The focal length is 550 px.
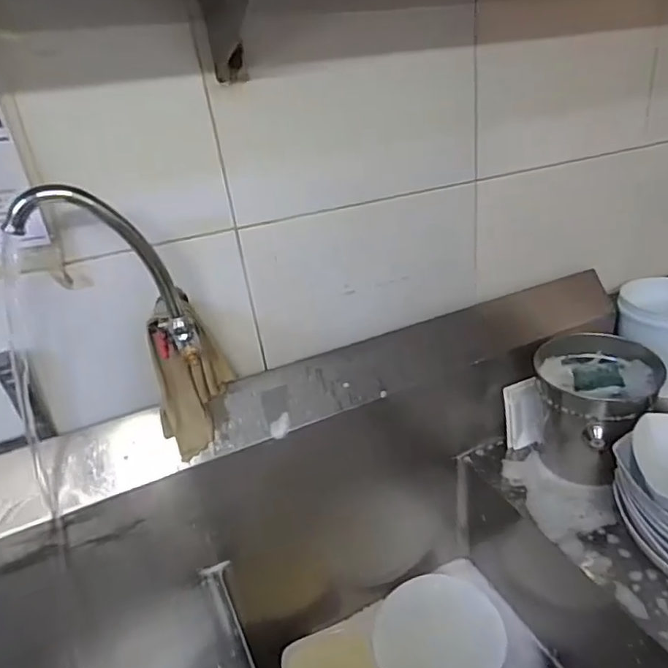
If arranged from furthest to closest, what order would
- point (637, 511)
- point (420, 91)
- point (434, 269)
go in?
point (434, 269) → point (420, 91) → point (637, 511)

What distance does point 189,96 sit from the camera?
2.260 feet

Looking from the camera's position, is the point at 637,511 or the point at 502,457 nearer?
the point at 637,511

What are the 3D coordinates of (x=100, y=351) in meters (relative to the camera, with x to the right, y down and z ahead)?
(-0.293, 0.023, 0.743)

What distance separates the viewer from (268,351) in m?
0.843

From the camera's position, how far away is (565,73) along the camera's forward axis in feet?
3.202

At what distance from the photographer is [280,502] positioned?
1.033 m

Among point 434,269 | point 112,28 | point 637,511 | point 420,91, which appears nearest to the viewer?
point 112,28

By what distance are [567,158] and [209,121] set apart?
0.698m

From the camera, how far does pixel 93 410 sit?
0.764m

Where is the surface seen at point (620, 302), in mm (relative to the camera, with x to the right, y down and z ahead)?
(555, -61, 1001)

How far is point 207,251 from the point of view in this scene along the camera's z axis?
2.533ft

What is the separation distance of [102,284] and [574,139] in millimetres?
867

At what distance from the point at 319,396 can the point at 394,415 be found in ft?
0.947

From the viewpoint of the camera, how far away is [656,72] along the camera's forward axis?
919 mm

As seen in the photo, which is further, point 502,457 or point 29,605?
point 502,457

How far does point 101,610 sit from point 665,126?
4.202ft

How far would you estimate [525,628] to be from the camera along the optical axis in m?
0.906

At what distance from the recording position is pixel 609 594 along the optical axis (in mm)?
700

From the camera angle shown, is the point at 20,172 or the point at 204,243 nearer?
the point at 20,172

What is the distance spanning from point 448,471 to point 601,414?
1.169 ft

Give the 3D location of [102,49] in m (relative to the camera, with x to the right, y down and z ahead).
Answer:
(-0.246, -0.309, 0.640)

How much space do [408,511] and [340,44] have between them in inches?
32.52
